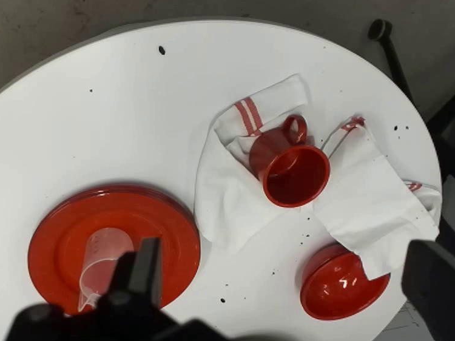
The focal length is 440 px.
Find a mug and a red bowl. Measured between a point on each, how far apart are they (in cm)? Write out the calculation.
Mug: pixel (290, 164), depth ≈ 67.4 cm
Red bowl: pixel (338, 292), depth ≈ 84.5 cm
Offset across the image ≈ 26.1 cm
Depth offset = 84.5 - 67.4 = 17.1 cm
Total distance = √(offset across the image² + depth offset²) = √(26.1² + 17.1²) = 31.2 cm
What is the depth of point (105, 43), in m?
0.513
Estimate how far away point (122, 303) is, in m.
0.113
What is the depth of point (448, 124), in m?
1.455
